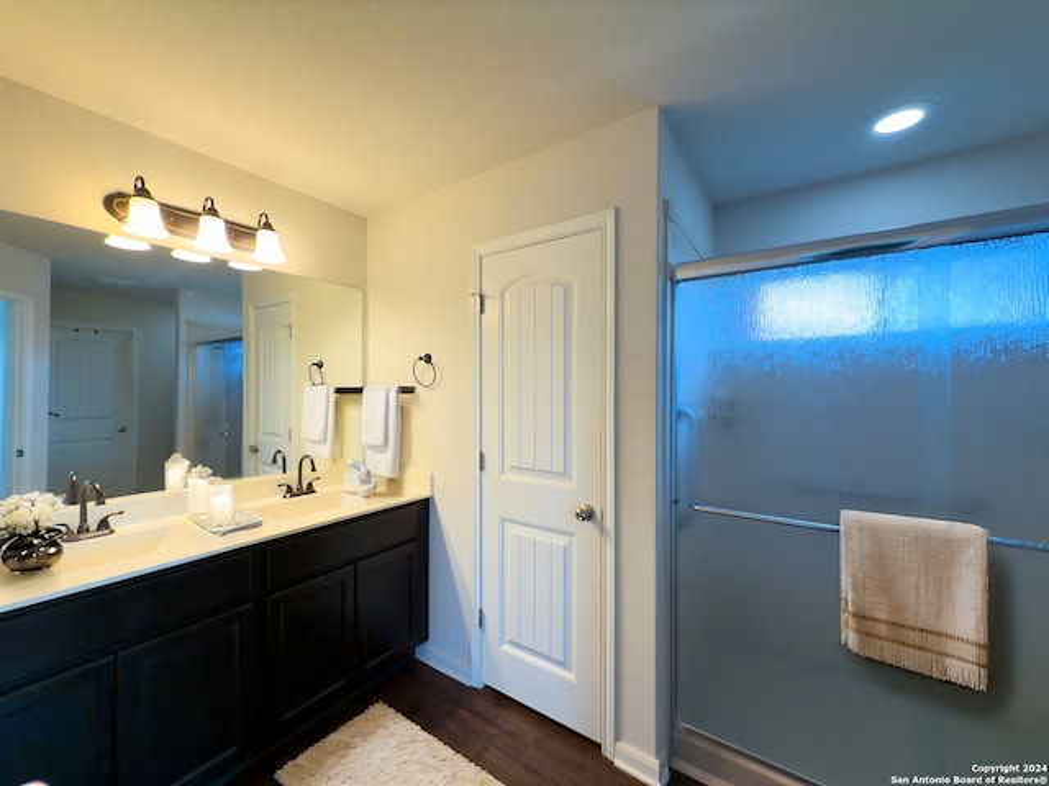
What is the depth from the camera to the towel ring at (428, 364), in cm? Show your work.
Opposite edges: (427, 352), (427, 389)
Actual span parallel to the image plane ≈ 19.8 cm
Span in pixels = 389 − 352 = 37 px
Focal length ≈ 410 px
Depth = focal length × actual span ÷ span in pixels = 410 × 19.8 ÷ 37 = 219.4 cm
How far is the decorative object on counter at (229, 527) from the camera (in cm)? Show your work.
Opposite edges: (198, 526), (263, 520)
Actual span parallel to the image plane ≈ 26.1 cm
Span in pixels = √((263 − 198)² + (526 − 520)²) = 65 px
Depth = focal length × actual span ÷ span in pixels = 410 × 26.1 ÷ 65 = 164.6 cm
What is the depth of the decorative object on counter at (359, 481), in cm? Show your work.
Opposite edges: (359, 461), (359, 497)
Actual span parallel to the image plane ≈ 19.4 cm
Span in pixels = 497 − 461 = 36 px
Depth = focal length × actual span ÷ span in pixels = 410 × 19.4 ÷ 36 = 220.9 cm
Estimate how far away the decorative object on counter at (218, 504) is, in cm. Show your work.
Opposite edges: (220, 481), (220, 526)
Actual span parallel to the image plane ≈ 18.2 cm
Span in pixels = 526 − 481 = 45 px
Depth = focal length × actual span ÷ span in pixels = 410 × 18.2 ÷ 45 = 165.8 cm
